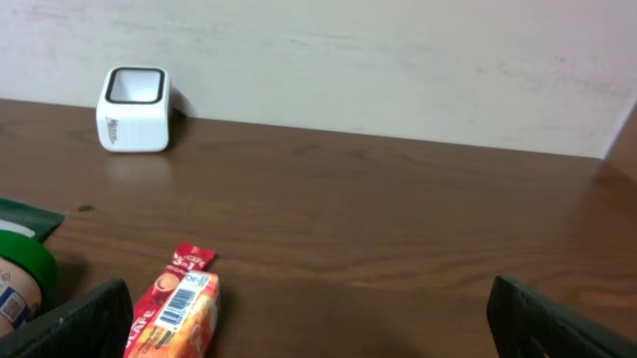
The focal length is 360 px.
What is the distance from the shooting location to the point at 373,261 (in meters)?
0.343

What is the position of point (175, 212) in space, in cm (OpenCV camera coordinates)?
(-15.3, 3.6, 37.2)

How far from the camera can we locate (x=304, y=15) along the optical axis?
0.525 m

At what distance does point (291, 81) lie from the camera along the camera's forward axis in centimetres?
57.2

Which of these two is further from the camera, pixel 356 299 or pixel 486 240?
pixel 486 240

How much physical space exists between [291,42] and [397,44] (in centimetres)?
16.3

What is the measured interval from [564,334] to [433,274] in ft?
0.923

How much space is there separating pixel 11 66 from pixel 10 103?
0.060 m

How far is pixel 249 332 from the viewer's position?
261 millimetres

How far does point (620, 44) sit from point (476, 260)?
0.461 metres

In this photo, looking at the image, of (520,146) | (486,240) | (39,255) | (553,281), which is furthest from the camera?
(520,146)

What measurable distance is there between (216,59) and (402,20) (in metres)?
0.290

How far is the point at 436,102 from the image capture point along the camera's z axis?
59.6cm

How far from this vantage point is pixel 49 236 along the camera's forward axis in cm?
31.8

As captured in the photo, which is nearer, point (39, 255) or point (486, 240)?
point (39, 255)

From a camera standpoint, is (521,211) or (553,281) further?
(521,211)

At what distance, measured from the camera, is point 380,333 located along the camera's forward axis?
0.898 ft

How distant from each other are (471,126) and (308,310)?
47.4 cm

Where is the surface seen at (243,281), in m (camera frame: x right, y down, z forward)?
(-0.065, 0.088, 0.301)

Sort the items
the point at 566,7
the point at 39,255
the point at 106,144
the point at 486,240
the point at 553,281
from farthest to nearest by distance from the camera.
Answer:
the point at 566,7, the point at 106,144, the point at 486,240, the point at 553,281, the point at 39,255

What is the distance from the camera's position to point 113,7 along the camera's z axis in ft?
1.676

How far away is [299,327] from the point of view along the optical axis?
269mm

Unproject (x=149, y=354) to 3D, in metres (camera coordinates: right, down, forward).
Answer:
(-0.090, 0.093, 0.182)
